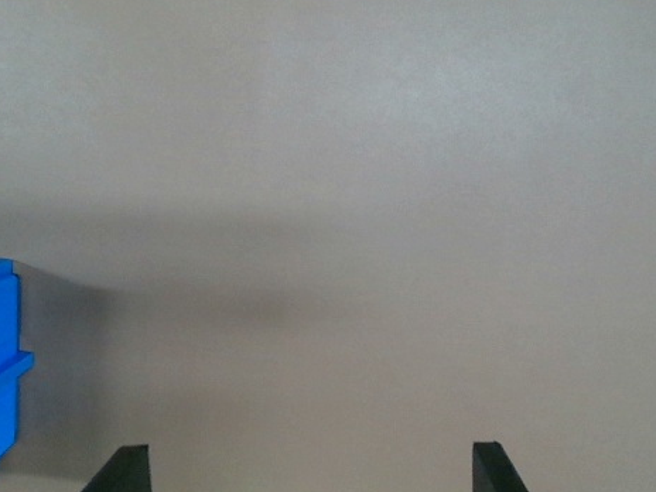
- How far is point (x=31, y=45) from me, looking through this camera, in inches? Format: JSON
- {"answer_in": 24.5}
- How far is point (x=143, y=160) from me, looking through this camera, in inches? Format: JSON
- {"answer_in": 25.2}
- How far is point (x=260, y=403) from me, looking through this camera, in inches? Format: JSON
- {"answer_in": 27.1}
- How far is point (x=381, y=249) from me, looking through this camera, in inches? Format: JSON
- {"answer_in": 25.4}
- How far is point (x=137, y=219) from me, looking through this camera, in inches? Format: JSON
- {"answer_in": 25.7}
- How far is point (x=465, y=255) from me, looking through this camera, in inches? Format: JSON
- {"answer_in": 25.3}
